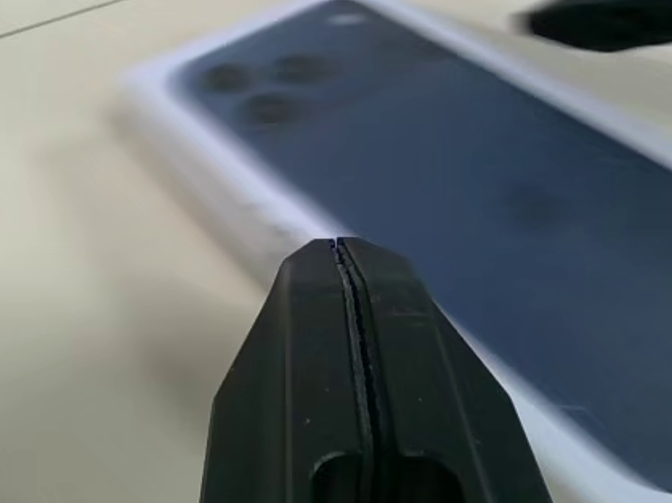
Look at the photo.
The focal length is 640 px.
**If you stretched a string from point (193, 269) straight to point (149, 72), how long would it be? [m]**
Just about 0.066 metres.

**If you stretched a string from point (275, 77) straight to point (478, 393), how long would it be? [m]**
Just about 0.133 metres.

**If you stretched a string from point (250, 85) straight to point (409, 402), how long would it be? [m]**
Just about 0.135 metres.

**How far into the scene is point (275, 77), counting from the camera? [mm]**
It's 179 millimetres away.

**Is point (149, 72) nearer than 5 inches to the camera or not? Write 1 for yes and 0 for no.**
0

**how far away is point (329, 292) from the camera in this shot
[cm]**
Depth: 7.5 centimetres.

